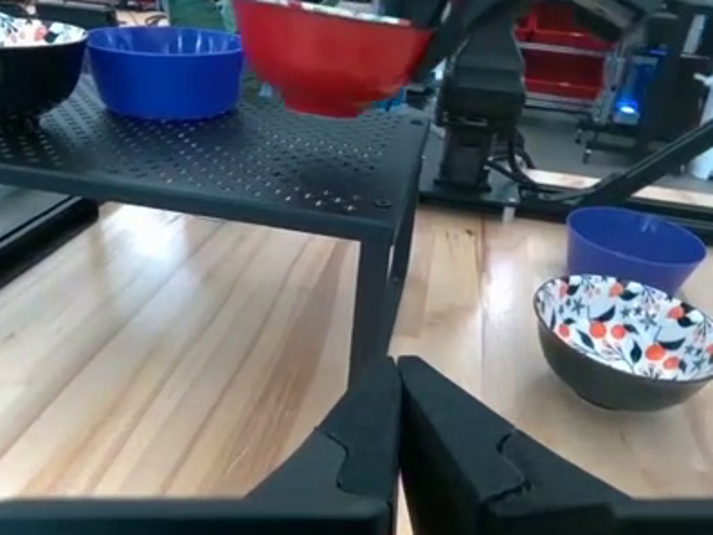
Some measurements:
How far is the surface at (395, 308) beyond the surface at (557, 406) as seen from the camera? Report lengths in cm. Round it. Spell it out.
nine centimetres

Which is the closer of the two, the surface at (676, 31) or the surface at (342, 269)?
the surface at (342, 269)

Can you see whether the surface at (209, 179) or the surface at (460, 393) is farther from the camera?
the surface at (209, 179)

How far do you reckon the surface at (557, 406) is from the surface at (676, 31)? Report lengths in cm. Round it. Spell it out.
three hundred eighty-three centimetres

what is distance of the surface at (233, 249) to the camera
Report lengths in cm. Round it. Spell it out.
fifty-three centimetres

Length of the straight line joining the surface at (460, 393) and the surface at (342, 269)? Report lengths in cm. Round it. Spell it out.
forty-four centimetres

